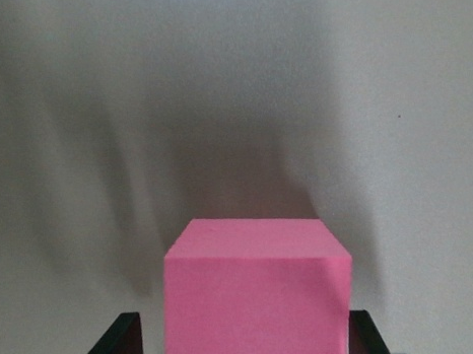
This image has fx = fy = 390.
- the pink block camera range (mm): 117
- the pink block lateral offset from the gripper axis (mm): right 7
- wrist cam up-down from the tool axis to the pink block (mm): up 32
